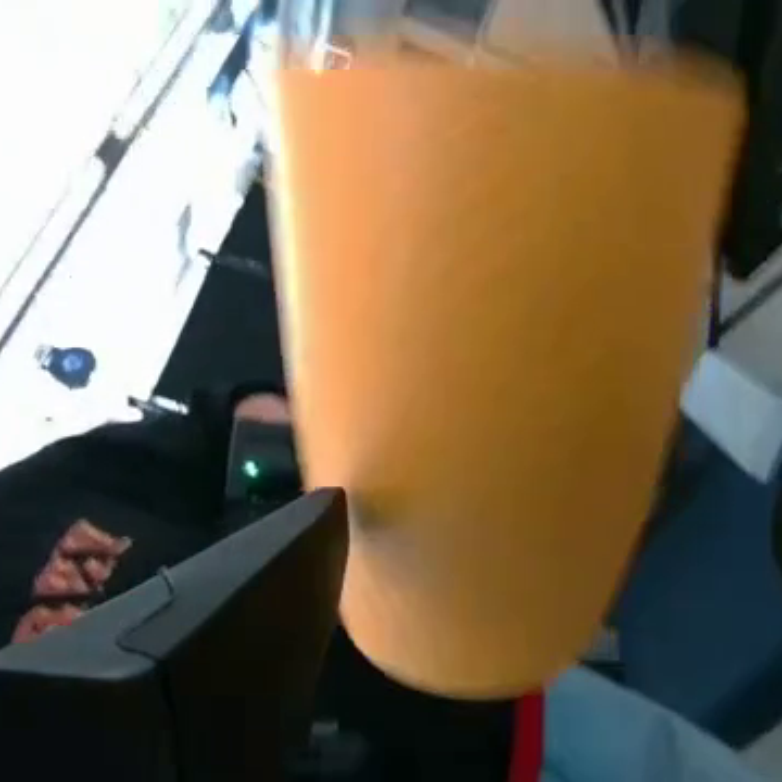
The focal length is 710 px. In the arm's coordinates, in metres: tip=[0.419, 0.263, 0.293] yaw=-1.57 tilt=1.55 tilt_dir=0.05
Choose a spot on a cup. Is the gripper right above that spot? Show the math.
Cup: at (478, 326)
Spot straight below the gripper: (557, 516)
Gap right in the image ≈ 0.025 m (measured in the arm's xy plane; from this camera angle, the point appears left of the landing spot)
Gap up in the image ≈ -0.001 m
Image right, in the arm's axes = (cos(yaw), sin(yaw)) = (cos(-1.57), sin(-1.57)) = (0.001, -1.000)
Image up, in the arm's axes = (-sin(yaw), cos(yaw)) = (1.000, 0.001)
Move = gap right × image right + gap up × image up = 0.025 × (0.001, -1.000) + (-0.001) × (1.000, 0.001) = (-0.001, -0.025) m
New position = tip + move = (0.419, 0.263) + (-0.001, -0.025) = (0.418, 0.238) m
Distance to move = √((-0.001)² + (-0.025)²) = 0.025 m
Lined up (within 0.02 m)? 0.025 ≥ 0.02, so no
